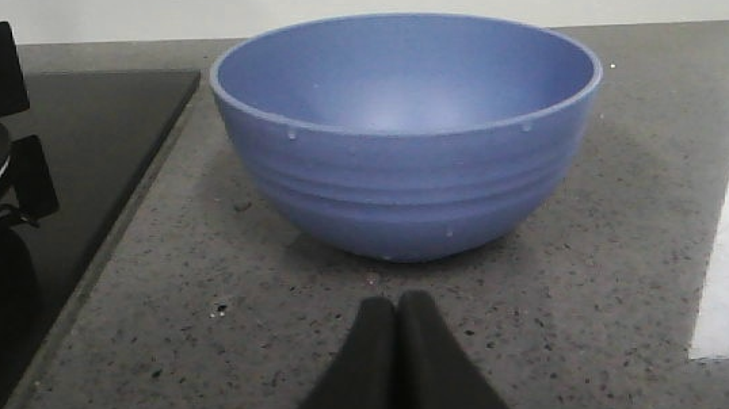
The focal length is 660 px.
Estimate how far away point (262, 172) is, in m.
0.228
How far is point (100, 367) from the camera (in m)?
0.214
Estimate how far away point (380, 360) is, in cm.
8.9
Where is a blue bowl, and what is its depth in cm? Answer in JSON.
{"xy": [407, 144], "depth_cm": 19.5}
